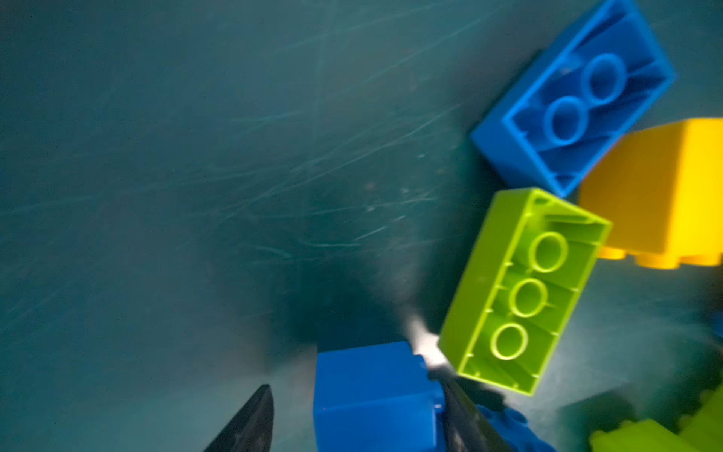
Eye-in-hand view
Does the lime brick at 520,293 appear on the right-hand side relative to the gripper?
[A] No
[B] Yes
[B] Yes
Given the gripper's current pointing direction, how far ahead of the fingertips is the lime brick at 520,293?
14mm
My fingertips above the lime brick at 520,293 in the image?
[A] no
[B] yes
[A] no
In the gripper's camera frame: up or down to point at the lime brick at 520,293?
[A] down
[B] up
[B] up
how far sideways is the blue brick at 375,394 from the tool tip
6mm right
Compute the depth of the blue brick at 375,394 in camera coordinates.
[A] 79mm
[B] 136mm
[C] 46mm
[A] 79mm
